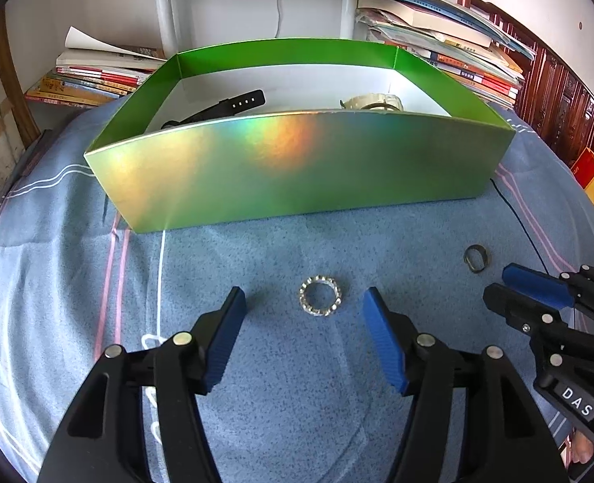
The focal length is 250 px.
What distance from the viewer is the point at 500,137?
11.4 centimetres

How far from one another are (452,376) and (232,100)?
0.869 feet

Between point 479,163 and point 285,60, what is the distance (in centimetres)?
22.9

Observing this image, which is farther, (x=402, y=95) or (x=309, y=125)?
(x=402, y=95)

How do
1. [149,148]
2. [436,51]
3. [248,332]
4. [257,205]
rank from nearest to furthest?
[149,148] < [248,332] < [257,205] < [436,51]

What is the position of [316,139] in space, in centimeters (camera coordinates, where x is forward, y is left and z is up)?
(11.0, -0.9, 4.8)

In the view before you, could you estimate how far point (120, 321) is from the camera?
0.381 ft

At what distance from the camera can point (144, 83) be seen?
142 millimetres

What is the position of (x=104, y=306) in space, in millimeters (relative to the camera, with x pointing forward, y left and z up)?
(119, 123, -43)

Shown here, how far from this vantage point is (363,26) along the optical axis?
1.125 feet

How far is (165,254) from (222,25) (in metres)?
0.494

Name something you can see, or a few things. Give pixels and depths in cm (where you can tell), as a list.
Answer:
- sparkly rhinestone ring (320, 302)
- dark ring (475, 257)
- open green box (303, 165): 12.3 cm
- blue cloth (262, 376): 10.6 cm
- black watch strap (222, 109): 20.7 cm

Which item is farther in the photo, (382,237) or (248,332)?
(382,237)

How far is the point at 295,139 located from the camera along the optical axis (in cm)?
10.9

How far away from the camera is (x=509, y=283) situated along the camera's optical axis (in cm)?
12.4

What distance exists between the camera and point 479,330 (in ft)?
0.371

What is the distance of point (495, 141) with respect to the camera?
117 millimetres

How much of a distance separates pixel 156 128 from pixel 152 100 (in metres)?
0.027
